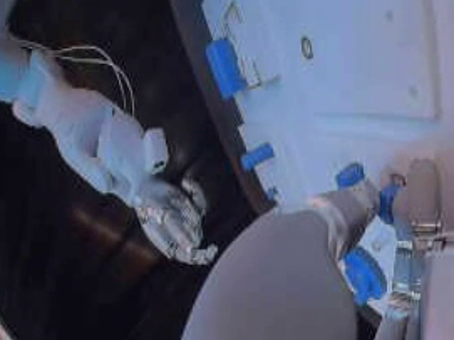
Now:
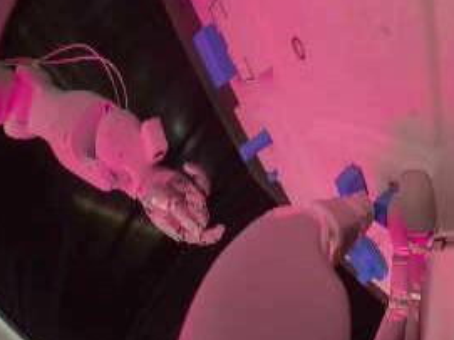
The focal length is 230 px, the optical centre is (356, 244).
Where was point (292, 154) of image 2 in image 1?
[292, 166]
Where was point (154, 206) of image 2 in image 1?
[149, 216]
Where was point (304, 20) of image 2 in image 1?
[314, 20]
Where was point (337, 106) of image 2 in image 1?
[341, 103]
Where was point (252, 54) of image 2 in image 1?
[261, 58]
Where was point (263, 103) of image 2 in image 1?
[267, 113]
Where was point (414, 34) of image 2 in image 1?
[416, 20]
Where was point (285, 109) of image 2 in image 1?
[289, 117]
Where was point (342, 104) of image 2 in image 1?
[346, 100]
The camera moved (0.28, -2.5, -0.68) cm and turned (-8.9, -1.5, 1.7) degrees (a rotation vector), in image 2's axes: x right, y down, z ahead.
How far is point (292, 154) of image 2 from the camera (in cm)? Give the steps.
Same point in image 1: (292, 166)
Lens distortion: too large to triangulate
Estimated depth ≈ 23.7 cm
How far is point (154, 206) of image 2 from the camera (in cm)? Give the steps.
Same point in image 1: (149, 216)
Lens distortion: too large to triangulate
Estimated depth ≈ 26.9 cm
